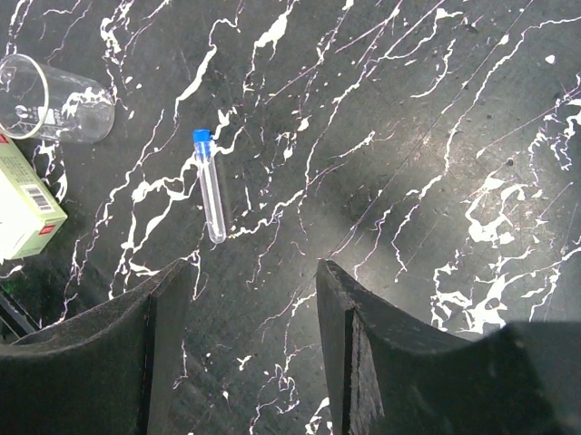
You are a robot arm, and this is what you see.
Using camera axes x right, y up, z backward, what displacement in m would take the gripper's fingertips to the blue-capped test tube?

(-0.043, 0.079, -0.142)

